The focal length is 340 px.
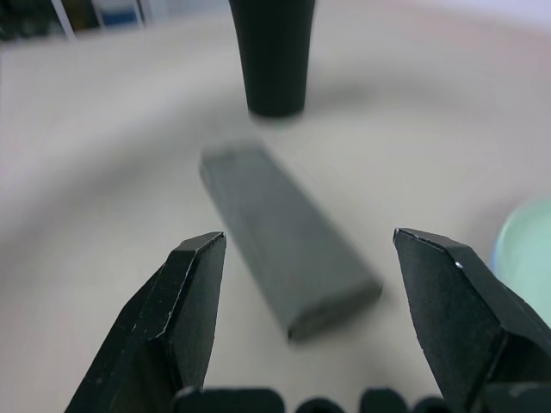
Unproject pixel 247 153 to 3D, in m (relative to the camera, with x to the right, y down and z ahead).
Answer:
(-0.018, -0.042, 0.269)

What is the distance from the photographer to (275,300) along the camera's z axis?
18.0 cm

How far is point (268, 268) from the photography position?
0.617 feet

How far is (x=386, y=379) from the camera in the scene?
6.44 inches

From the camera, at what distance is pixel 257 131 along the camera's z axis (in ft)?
1.16

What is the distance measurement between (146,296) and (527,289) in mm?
218

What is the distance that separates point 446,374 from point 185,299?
0.06m

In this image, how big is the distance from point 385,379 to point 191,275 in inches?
5.35

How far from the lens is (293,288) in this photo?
6.85 inches

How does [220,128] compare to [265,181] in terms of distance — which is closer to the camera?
[265,181]

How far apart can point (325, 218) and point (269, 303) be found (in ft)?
0.21

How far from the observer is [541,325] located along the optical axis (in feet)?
0.20

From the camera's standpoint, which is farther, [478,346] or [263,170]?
[263,170]

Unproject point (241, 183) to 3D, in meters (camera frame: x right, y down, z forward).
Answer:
(-0.021, -0.016, 0.244)

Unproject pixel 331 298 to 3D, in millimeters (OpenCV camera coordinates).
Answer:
(30, 46, 170)

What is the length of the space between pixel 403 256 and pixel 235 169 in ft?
0.57

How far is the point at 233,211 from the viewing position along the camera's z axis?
22.6 centimetres

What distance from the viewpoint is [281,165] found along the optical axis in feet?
0.99

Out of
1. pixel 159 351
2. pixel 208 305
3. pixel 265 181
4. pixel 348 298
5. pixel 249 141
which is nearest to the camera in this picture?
pixel 159 351

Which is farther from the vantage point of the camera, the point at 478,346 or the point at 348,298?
the point at 348,298

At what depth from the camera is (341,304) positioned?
0.18 meters

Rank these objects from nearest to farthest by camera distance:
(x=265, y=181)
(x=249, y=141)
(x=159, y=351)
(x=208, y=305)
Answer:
(x=159, y=351)
(x=208, y=305)
(x=265, y=181)
(x=249, y=141)
